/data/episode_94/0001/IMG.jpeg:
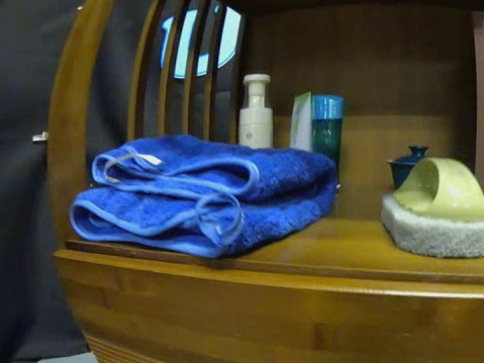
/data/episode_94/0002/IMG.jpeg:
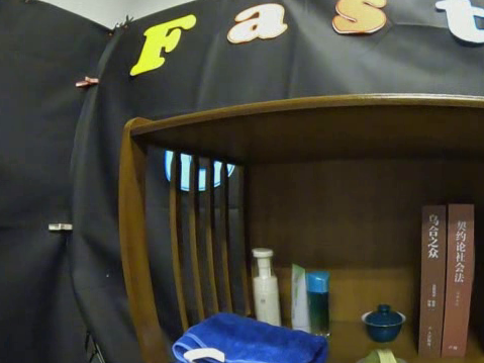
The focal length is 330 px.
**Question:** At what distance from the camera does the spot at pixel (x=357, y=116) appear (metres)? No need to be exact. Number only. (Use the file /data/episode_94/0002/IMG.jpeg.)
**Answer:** 0.33

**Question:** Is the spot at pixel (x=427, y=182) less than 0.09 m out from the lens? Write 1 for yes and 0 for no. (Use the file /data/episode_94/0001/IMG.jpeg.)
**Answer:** 0

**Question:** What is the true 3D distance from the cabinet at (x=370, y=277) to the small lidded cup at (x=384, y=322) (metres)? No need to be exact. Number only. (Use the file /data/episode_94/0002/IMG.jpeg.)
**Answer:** 0.14

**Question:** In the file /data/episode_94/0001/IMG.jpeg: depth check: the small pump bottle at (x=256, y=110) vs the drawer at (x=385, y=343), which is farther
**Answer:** small pump bottle

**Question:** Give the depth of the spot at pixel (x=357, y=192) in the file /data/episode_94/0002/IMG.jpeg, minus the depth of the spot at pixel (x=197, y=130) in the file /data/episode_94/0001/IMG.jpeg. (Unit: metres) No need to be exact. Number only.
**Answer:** 0.15

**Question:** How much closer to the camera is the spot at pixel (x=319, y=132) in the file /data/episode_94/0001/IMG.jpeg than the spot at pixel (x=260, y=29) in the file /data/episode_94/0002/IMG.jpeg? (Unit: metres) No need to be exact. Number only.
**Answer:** 0.83

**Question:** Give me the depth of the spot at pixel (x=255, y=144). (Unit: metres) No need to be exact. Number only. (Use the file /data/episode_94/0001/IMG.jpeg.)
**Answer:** 0.42

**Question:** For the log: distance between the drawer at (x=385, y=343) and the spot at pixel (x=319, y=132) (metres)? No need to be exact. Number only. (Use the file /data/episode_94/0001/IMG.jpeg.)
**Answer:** 0.31

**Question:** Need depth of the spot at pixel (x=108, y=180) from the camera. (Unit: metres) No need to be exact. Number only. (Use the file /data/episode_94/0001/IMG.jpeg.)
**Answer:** 0.26

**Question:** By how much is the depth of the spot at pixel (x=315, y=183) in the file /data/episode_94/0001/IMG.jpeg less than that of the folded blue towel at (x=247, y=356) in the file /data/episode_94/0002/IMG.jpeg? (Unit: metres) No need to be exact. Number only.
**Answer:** 0.08

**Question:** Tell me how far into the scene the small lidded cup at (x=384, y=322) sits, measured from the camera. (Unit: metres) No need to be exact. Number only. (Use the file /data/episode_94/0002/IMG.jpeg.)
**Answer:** 0.44

